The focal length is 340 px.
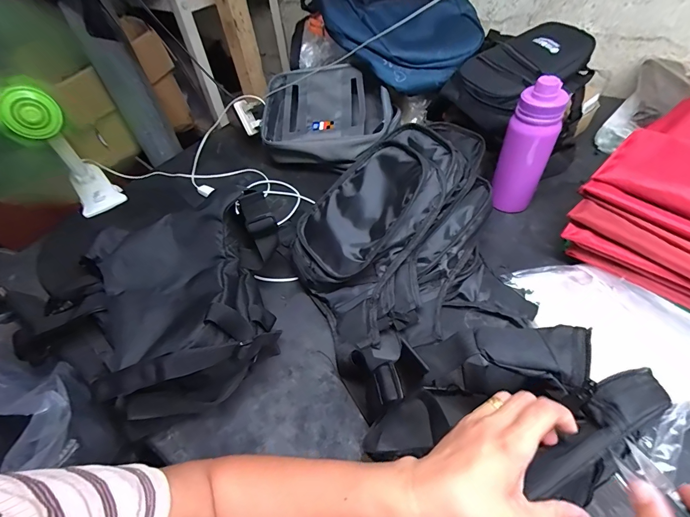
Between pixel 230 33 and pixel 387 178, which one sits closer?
pixel 387 178

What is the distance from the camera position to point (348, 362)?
0.461 m

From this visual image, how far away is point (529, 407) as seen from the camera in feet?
0.888

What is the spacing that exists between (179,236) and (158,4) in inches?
38.66

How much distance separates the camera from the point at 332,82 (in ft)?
2.641

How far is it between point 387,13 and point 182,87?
1.483m

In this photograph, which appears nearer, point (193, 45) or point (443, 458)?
point (443, 458)

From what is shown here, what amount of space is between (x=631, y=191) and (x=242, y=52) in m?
1.128

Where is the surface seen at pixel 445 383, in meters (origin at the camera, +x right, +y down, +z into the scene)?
(0.130, 0.163, 0.449)

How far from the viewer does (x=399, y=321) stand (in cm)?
50.9

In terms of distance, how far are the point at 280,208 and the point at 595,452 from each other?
2.044 feet

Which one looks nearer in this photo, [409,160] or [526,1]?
[409,160]

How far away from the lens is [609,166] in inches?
20.24

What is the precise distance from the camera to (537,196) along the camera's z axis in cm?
69.6

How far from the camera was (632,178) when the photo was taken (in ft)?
1.612

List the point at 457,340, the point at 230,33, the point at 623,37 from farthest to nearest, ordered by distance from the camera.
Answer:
the point at 230,33, the point at 623,37, the point at 457,340

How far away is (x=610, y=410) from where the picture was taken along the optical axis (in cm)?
28.2

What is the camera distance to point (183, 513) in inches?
10.62

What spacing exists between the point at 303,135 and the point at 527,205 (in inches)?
18.89

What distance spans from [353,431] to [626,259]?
443mm

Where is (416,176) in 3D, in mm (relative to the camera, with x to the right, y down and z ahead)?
(103, -118, 498)

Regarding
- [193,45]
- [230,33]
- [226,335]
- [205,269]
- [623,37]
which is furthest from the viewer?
[193,45]

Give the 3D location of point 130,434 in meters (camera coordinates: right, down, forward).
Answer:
(-0.263, 0.215, 0.422)
